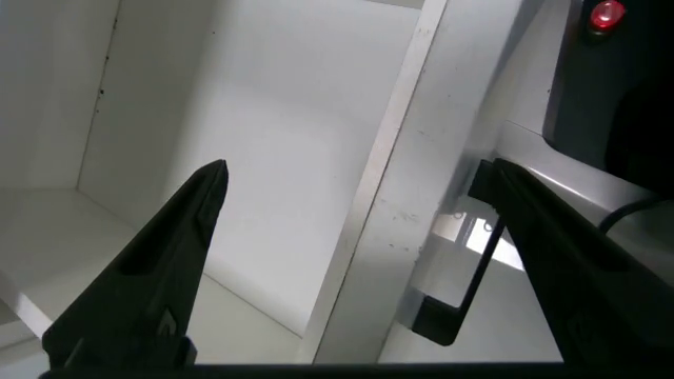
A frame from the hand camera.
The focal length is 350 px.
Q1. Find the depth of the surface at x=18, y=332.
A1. 205 millimeters.

